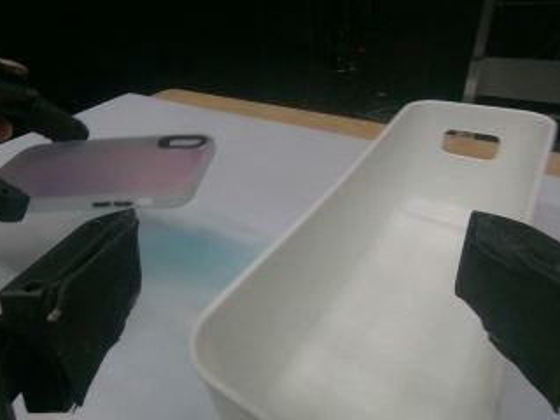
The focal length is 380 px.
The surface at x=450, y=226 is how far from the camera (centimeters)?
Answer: It's about 32.6 cm away.
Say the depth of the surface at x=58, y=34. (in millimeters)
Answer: Depth: 1115 mm.
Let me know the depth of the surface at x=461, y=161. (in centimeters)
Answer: Around 31.8 cm.
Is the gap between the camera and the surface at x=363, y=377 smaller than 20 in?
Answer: yes
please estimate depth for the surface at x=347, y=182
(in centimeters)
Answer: About 22.6 cm.
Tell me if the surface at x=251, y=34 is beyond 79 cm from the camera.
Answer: yes
